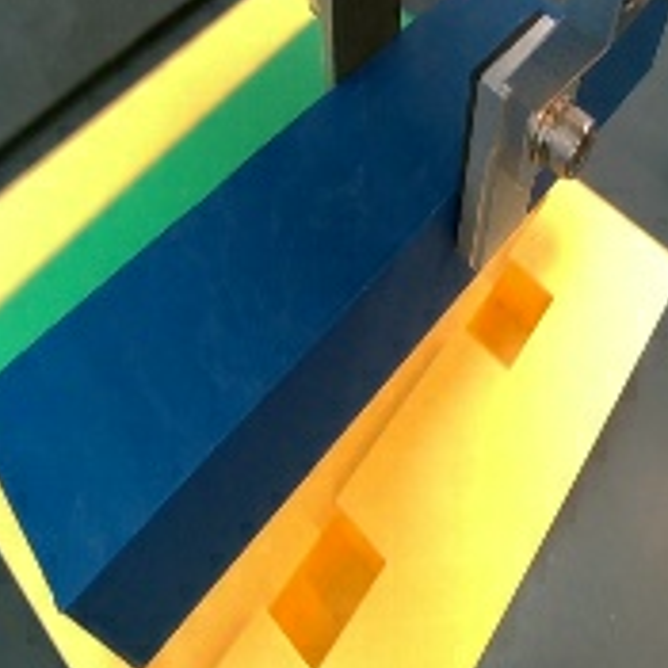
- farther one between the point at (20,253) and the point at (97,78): The point at (97,78).
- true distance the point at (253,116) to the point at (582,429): 15.2 centimeters.
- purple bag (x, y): Not found.
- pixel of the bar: (234,345)
